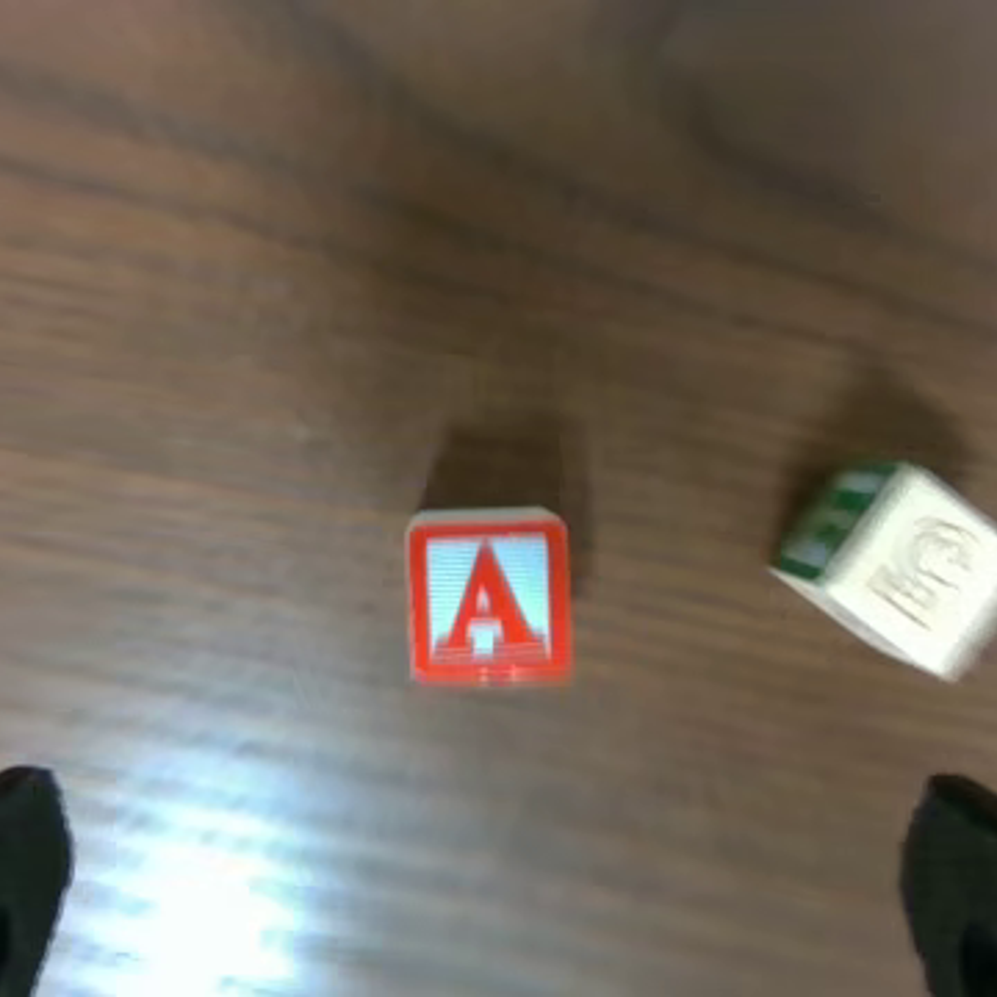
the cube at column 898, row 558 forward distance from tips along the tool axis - 7.7cm
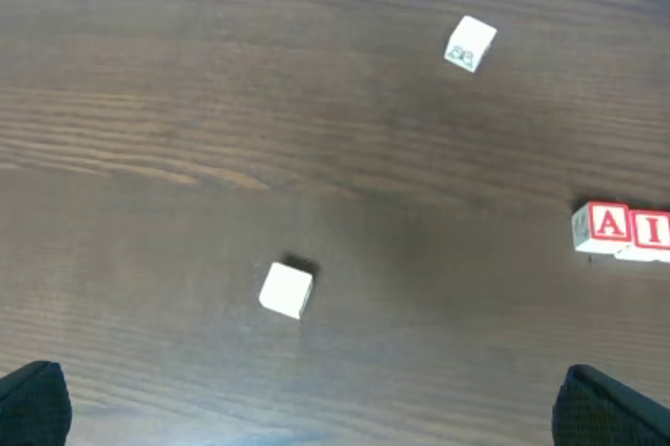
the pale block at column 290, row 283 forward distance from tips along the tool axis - 24.9cm
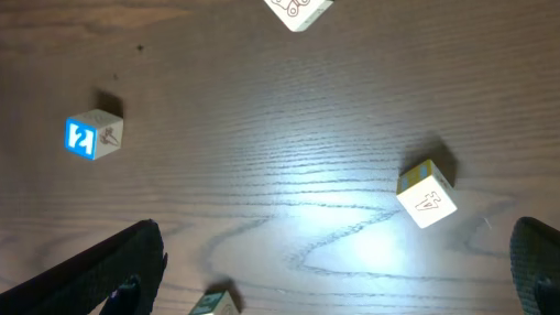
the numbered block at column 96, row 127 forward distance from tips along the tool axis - 18.5cm
